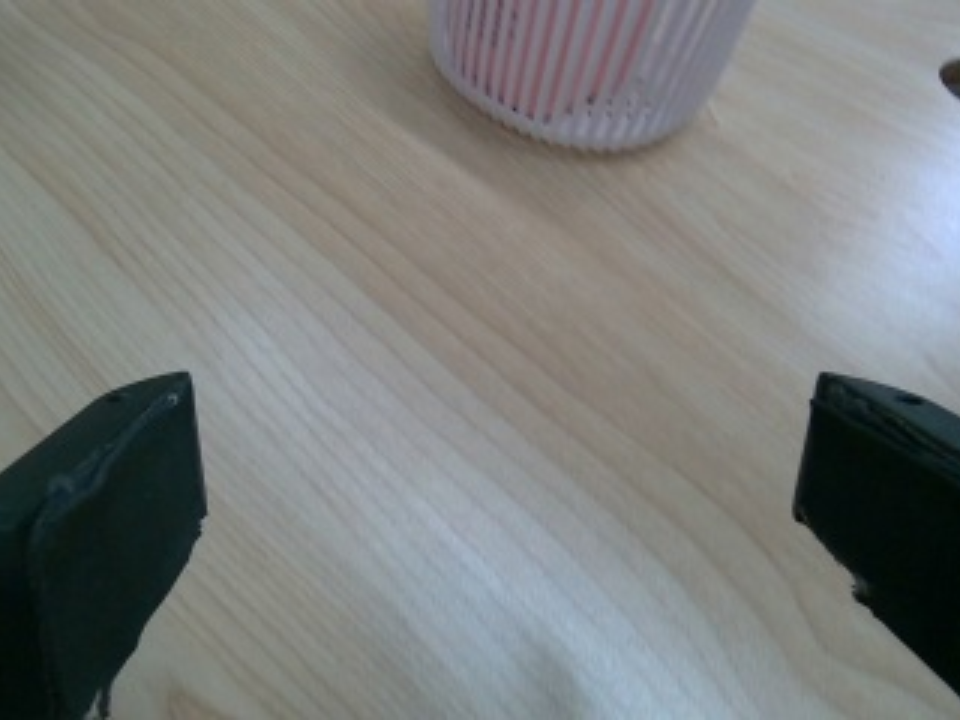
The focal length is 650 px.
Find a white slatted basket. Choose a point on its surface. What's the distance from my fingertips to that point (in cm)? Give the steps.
Where the fingertips would meet: at (491, 397), depth ≈ 11.2 cm
White slatted basket: at (592, 70), depth ≈ 22.6 cm
Ahead = object depth - fingertip depth = 22.6 - 11.2 = 11.4 cm
Right of the fingertips ≈ 4.4 cm
Down from the fingertips ≈ -10.7 cm
Straight-line distance = √(ahead² + right² + down²) = √(11.4² + 4.4² + (-10.7)²) = 16.2 cm
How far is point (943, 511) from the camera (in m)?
0.068
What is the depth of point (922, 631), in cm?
7.1
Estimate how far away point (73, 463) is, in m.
0.065
